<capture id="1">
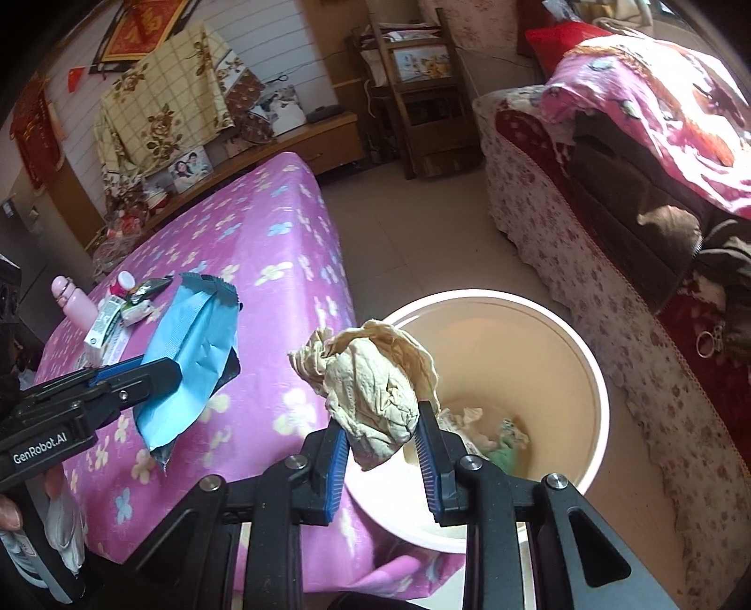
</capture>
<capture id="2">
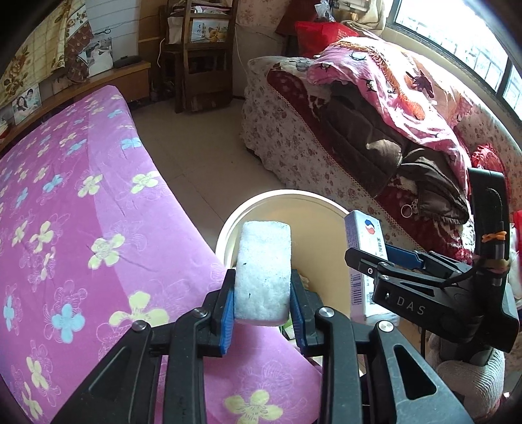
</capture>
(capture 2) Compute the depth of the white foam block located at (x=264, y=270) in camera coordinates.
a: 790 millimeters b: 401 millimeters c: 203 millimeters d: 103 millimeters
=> d
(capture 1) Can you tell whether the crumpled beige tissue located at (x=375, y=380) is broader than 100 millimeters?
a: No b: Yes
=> a
